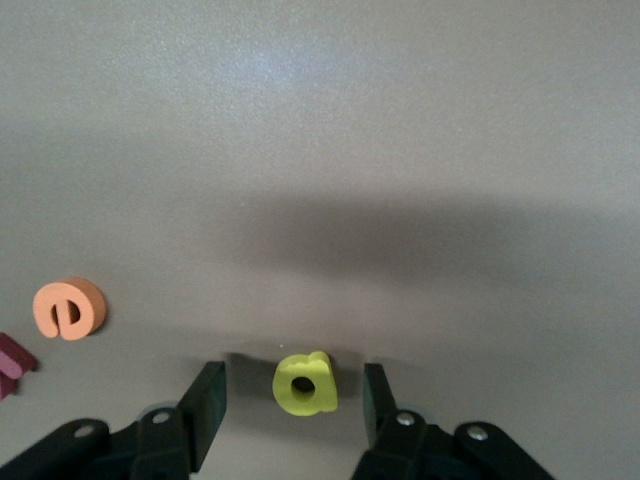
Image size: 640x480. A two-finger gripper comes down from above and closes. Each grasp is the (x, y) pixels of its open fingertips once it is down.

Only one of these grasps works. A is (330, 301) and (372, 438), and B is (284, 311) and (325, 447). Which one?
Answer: B

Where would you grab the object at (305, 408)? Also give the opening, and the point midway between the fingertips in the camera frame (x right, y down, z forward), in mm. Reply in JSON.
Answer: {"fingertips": [[251, 391], [361, 372]], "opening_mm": 48, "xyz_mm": [-7, 59, 163]}

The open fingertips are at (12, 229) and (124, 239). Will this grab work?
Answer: No

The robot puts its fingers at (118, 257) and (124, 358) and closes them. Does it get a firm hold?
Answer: No

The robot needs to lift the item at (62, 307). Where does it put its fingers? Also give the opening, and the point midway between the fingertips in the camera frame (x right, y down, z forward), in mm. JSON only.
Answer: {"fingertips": [[42, 256], [107, 352]], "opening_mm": 48, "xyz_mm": [-103, 27, 161]}

